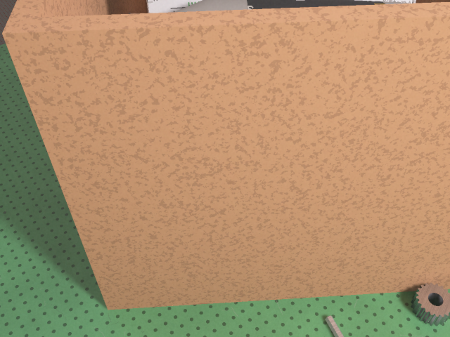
farther from camera: the spot at 183,300 than the spot at 240,196?
a) Yes
b) No
a) Yes
Which one is closer to the lens, the spot at 54,74 or the gear at 427,308, in this image?
a) the gear at 427,308
b) the spot at 54,74
b) the spot at 54,74
Work out how far the spot at 242,203 is from the camera's viewpoint.
a) 8.2 cm
b) 48.2 cm
c) 14.8 cm
d) 26.7 cm
d) 26.7 cm
What's the distance from my viewpoint to the spot at 446,310?
a) 9.8 cm
b) 18.0 cm
c) 5.4 cm
d) 32.8 cm
d) 32.8 cm
Estimate the camera's range to the spot at 332,85.
a) 21.1 cm
b) 12.2 cm
c) 36.7 cm
a) 21.1 cm
